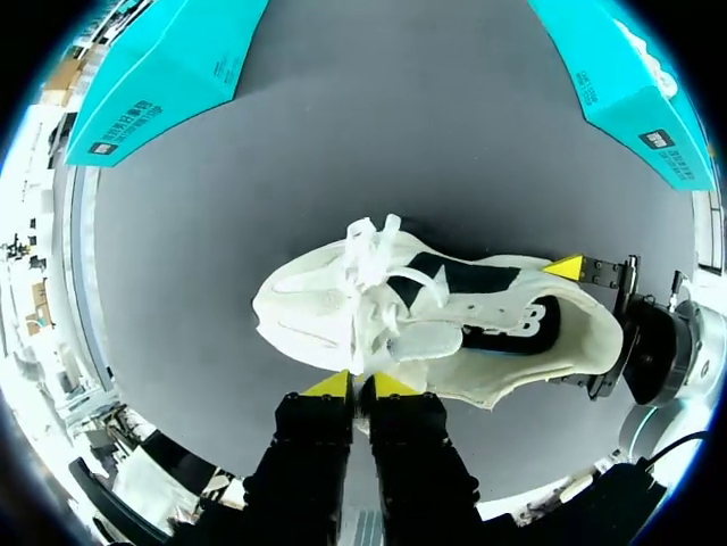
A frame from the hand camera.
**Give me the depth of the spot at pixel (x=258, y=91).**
About 0.190 m.

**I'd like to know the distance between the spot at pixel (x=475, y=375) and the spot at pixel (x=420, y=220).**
About 0.137 m.

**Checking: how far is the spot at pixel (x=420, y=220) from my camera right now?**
About 0.199 m.

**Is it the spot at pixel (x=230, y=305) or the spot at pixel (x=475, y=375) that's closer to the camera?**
The spot at pixel (x=475, y=375).

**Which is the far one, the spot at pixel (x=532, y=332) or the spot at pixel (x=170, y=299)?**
The spot at pixel (x=170, y=299).

